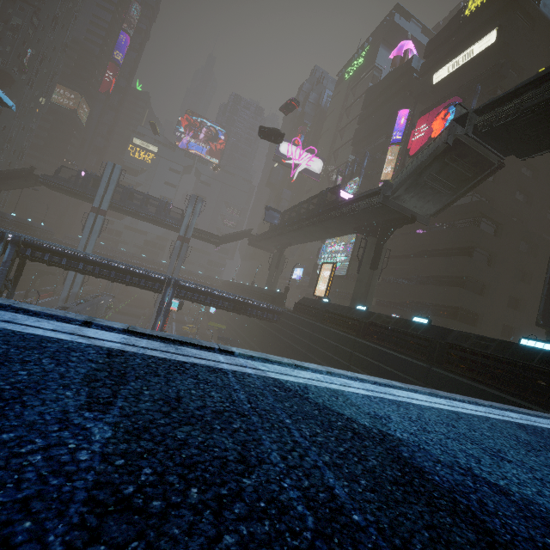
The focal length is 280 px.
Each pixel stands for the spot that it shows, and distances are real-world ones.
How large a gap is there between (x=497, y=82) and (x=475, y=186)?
672 inches

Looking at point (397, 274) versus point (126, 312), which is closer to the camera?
point (397, 274)

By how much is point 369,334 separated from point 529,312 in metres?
22.0

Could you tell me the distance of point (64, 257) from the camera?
82.8ft

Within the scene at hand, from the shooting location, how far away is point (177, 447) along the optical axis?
4.99 feet

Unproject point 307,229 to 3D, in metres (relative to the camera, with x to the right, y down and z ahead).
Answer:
(4.40, -6.16, 37.53)

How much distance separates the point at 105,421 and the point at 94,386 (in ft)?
1.53

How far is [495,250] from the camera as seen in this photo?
26.5m

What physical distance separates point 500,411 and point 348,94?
85539mm

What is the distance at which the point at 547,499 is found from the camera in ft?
7.28

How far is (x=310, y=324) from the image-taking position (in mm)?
25719

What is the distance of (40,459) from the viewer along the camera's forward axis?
3.86ft

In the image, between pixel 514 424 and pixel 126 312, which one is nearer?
pixel 514 424

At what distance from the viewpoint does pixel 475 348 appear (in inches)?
500

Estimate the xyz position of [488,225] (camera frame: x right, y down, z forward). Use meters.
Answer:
(20.86, -4.83, 26.86)

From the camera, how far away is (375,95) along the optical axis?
50.0m

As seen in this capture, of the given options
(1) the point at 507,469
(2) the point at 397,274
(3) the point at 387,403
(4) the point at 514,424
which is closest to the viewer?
(1) the point at 507,469

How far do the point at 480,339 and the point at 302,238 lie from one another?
31.9m

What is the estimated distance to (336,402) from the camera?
3125 mm

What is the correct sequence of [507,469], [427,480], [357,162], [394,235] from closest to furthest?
[427,480], [507,469], [394,235], [357,162]

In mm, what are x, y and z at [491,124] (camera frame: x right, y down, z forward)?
(12582, -8745, 15945)

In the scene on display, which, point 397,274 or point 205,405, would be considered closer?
point 205,405

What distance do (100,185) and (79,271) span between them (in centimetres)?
2725
